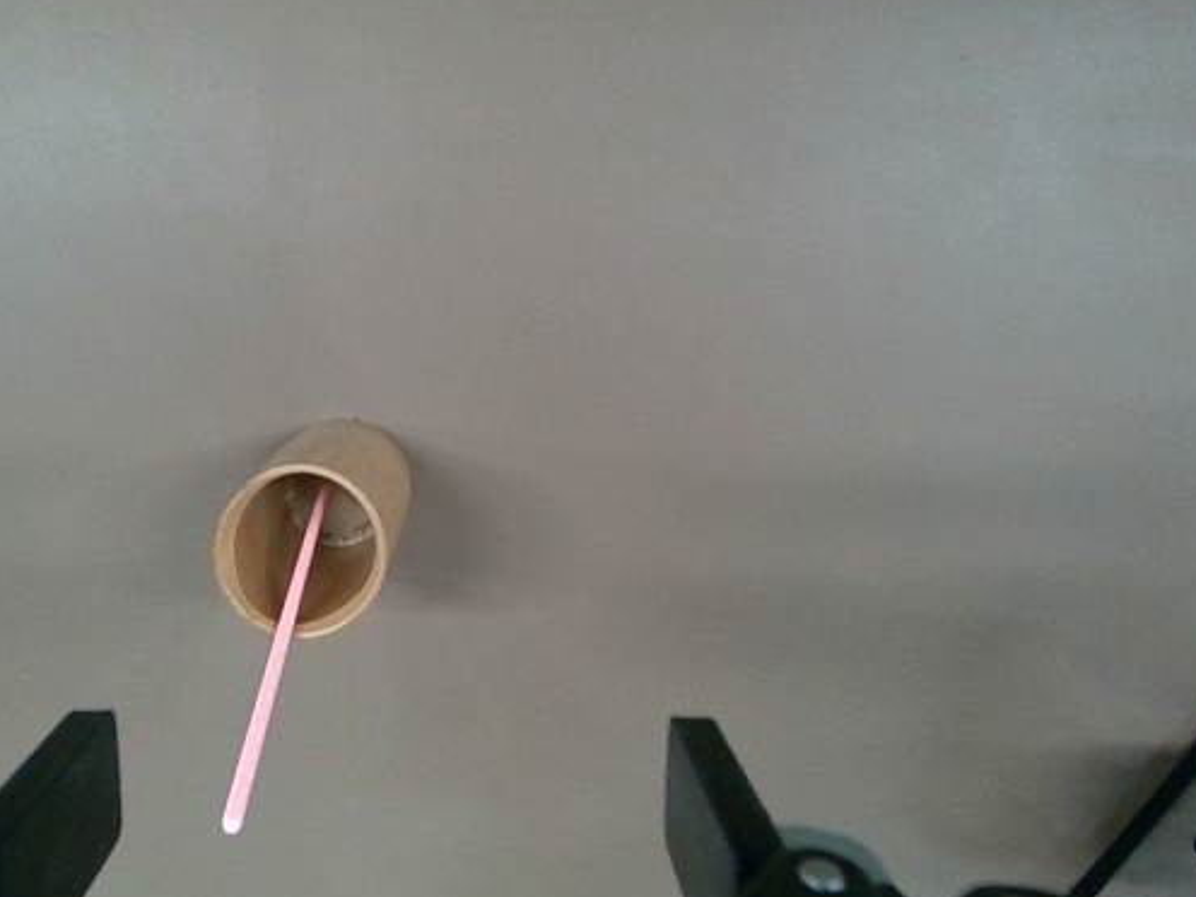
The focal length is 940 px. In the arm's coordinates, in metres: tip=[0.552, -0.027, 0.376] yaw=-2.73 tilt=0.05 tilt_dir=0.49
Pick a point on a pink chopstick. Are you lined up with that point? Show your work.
Pink chopstick: pixel (235, 808)
Going straight down, the gripper lands at: (468, 423)
Gap right in the picture ≈ -0.081 m
Gap up in the picture ≈ -0.114 m
Picture right, in the arm's axes = (cos(yaw), sin(yaw)) = (cos(-2.73), sin(-2.73)) = (-0.916, -0.400)
Picture up, in the arm's axes = (-sin(yaw), cos(yaw)) = (0.400, -0.916)
Move = gap right × picture right + gap up × picture up = -0.081 × (-0.916, -0.400) + (-0.114) × (0.400, -0.916) = (0.029, 0.137) m
Goal = tip + move = (0.552, -0.027) + (0.029, 0.137) = (0.581, 0.110) m
Distance to move = √(0.029² + 0.137²) = 0.140 m
Lined up (within 0.02 m)? 0.140 ≥ 0.02, so no
